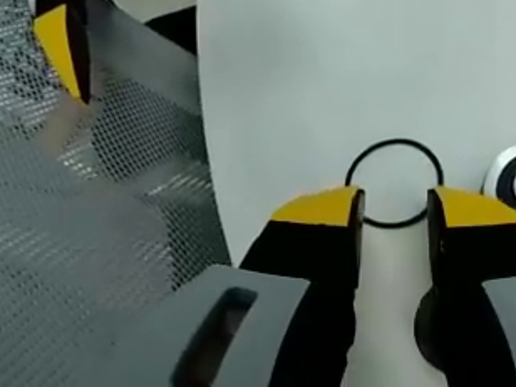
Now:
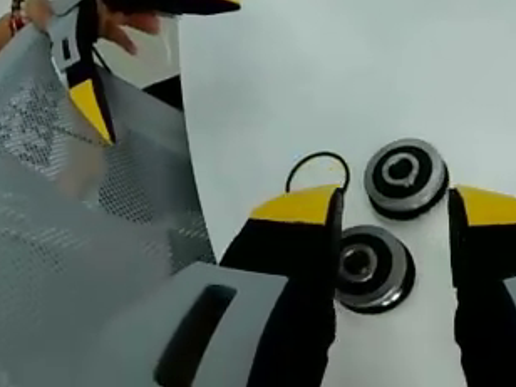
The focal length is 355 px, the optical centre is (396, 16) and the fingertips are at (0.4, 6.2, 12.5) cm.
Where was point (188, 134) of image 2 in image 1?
[200, 87]
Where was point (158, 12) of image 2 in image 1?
out of view
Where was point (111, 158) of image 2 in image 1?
[98, 114]
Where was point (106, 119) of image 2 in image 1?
[78, 60]
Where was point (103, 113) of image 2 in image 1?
[74, 51]
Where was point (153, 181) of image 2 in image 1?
[151, 144]
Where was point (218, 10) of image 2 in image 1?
out of view
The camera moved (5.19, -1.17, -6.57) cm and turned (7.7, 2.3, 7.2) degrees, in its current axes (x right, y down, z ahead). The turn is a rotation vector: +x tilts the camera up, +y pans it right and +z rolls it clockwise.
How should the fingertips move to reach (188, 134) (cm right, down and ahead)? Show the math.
Match in image 1: (200, 87)
Lens distortion: too large to triangulate
Depth by eye ≈ 26.9 cm
Right of the camera ≈ -18.8 cm
Down from the camera ≈ 10.7 cm
From the fingertips = (right, down, depth) − fingertips = (-18.8, 10.7, 26.9) − (0.4, 6.2, 12.5) = (-19.2, 4.5, 14.4) cm
If I closed now, would that point be between the fingertips? no
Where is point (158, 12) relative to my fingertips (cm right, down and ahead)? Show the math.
Match in image 1: out of view, so can't triangulate
Depth by eye ≈ 26.5 cm
Right of the camera ≈ -21.2 cm
Down from the camera ≈ -0.3 cm
From the fingertips = (right, down, depth) − fingertips = (-21.2, -0.3, 26.5) − (0.4, 6.2, 12.5) = (-21.6, -6.5, 14.0) cm
If I closed now, would that point be between the fingertips? no
